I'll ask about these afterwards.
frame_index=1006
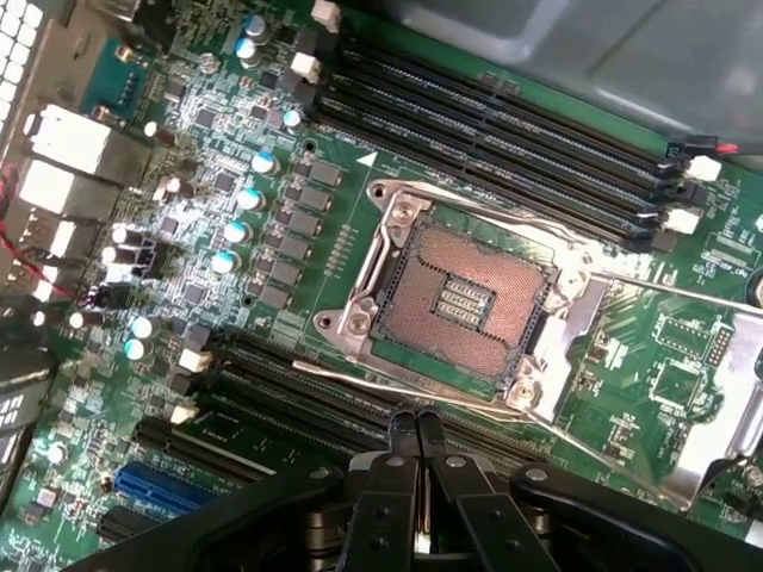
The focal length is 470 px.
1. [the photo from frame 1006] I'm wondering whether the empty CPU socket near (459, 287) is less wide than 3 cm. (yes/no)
No.
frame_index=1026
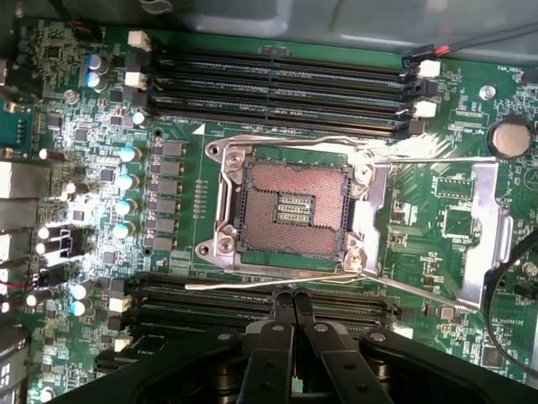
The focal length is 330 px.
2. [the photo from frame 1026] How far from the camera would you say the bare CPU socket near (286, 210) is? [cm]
18.3 cm.
